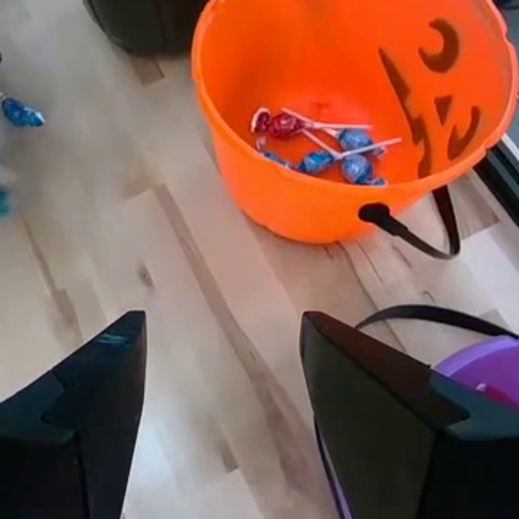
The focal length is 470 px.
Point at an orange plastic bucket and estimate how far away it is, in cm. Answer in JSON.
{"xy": [400, 65], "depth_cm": 34.0}
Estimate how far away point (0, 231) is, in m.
0.392
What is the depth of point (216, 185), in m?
0.390
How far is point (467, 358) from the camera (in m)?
0.208
